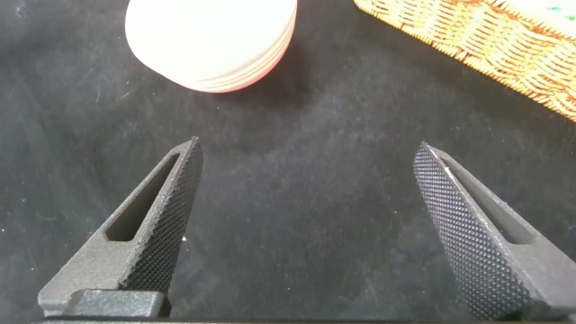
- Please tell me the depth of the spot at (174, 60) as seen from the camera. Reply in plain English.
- From the lens, the spot at (174, 60) is about 23.6cm away.
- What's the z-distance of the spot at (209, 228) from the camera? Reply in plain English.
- The distance from the camera to the spot at (209, 228) comes out to 25.2cm.
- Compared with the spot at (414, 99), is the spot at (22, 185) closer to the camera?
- no
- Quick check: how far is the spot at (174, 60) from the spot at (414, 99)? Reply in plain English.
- The vector from the spot at (174, 60) to the spot at (414, 99) has a length of 20.4cm.
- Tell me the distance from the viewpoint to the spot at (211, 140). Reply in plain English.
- Measured from the camera, the spot at (211, 140) is 27.9cm away.
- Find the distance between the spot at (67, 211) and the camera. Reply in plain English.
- Relative to the camera, the spot at (67, 211) sits at a depth of 28.7cm.
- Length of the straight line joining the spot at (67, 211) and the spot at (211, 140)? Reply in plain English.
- Straight-line distance, the spot at (67, 211) to the spot at (211, 140): 16.2cm.
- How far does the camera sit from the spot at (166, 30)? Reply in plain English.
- The spot at (166, 30) has a depth from the camera of 25.6cm.
